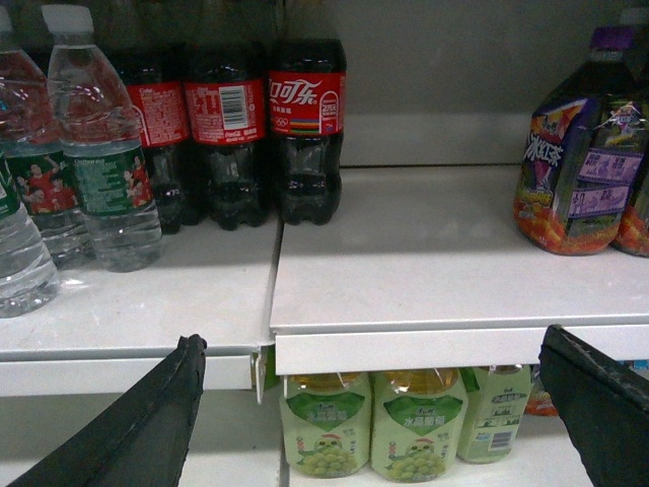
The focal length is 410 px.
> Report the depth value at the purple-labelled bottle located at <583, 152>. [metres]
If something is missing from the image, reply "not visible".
Along the camera's viewing axis, the purple-labelled bottle located at <583, 152> is 0.339 m out.
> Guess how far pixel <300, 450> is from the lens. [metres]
The camera sees pixel <300, 450> at a depth of 0.434 m.
